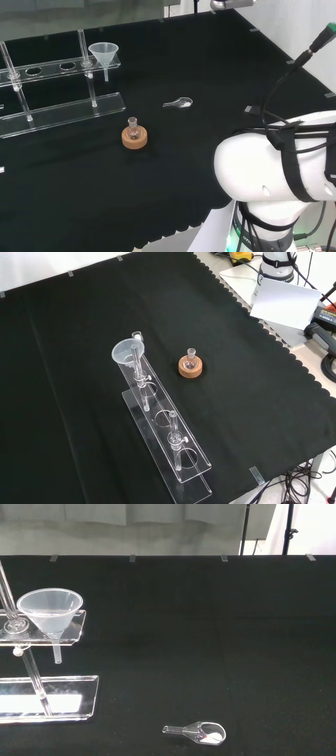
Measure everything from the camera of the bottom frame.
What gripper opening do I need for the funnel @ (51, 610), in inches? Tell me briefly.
About 2.9 inches.
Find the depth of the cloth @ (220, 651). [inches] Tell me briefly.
Estimated at 28.1 inches.
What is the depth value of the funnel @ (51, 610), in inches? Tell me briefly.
Its depth is about 19.3 inches.
